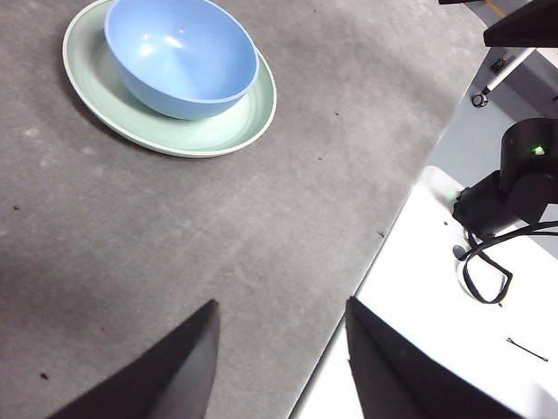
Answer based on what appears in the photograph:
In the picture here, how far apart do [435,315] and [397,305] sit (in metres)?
0.04

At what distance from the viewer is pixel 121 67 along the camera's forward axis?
33.4 centimetres

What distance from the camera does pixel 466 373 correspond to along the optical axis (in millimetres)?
392

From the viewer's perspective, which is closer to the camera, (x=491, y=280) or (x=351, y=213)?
(x=351, y=213)

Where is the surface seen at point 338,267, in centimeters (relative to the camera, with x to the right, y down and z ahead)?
(5.8, 5.6, 39.2)

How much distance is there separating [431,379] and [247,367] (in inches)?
10.19

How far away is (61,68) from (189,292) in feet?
0.77

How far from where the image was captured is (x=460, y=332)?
16.23 inches

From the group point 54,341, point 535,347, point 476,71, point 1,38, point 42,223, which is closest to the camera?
point 54,341

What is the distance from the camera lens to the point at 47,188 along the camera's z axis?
316 millimetres

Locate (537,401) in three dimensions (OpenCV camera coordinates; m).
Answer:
(0.263, 0.195, 0.412)

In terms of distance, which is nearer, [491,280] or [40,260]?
[40,260]

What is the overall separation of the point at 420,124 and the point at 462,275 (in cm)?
21.6

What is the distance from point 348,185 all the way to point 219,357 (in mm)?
231

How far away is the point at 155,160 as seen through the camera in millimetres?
366

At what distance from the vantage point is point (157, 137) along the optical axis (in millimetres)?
374

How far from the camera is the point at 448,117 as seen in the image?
0.59 meters

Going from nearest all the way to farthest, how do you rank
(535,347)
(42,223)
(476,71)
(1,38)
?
(42,223) → (1,38) → (535,347) → (476,71)

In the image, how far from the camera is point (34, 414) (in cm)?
25.0

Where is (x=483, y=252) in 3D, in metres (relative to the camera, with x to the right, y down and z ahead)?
(0.240, 0.051, 0.478)

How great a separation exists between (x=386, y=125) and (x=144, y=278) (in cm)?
35.8

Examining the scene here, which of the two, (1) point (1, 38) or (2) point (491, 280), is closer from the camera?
(1) point (1, 38)

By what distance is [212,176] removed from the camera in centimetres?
38.4
